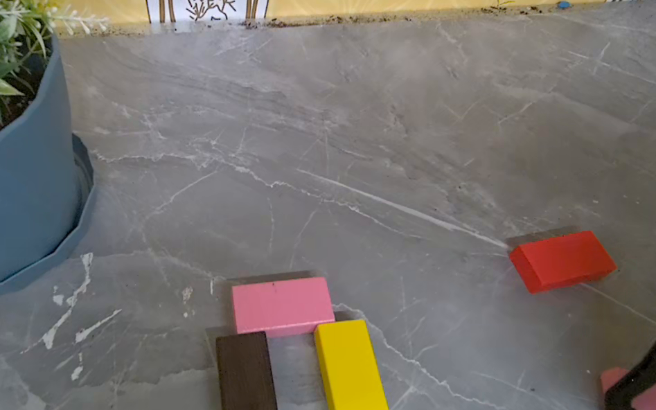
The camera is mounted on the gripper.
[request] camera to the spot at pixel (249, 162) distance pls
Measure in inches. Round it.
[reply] About 14 inches.
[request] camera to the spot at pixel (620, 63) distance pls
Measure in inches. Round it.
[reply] About 21 inches.
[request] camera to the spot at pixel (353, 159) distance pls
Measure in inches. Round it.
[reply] About 15 inches.
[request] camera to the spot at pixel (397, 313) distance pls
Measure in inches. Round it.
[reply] About 12 inches.
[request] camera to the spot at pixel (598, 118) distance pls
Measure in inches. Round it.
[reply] About 18 inches.
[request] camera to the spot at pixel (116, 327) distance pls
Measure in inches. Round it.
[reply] About 10 inches.
